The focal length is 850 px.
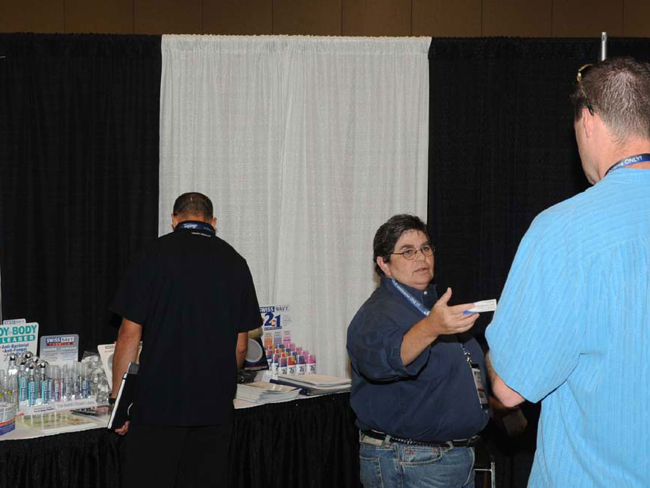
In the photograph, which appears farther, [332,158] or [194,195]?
[332,158]

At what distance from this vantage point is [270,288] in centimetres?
459

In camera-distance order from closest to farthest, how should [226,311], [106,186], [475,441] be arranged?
[475,441], [226,311], [106,186]

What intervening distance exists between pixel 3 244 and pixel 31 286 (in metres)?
0.25

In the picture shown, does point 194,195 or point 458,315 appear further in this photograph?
point 194,195

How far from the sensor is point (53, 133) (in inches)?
172

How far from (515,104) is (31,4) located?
513 centimetres

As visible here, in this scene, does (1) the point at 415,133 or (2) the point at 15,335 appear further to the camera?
(1) the point at 415,133

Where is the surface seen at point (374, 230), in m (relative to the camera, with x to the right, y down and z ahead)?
(0.27, -0.07, 4.59)

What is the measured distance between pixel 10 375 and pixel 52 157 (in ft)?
4.83

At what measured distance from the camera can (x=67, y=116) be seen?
4387mm

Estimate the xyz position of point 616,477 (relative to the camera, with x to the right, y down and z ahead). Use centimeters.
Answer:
(47, 38, 137)

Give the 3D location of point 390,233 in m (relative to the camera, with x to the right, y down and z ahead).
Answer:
(0.21, -0.03, 2.70)

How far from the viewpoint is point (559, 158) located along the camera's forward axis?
4.42m

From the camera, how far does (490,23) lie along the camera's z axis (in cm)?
716

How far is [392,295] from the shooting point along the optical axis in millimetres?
2570

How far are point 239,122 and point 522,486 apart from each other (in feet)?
7.95

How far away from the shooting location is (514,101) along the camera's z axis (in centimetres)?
446

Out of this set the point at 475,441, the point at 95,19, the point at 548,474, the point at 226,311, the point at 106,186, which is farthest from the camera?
the point at 95,19

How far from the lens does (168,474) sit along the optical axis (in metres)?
3.13

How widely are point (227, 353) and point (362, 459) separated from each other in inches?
34.6

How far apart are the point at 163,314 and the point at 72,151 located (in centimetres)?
164

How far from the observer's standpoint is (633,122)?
1.39 metres
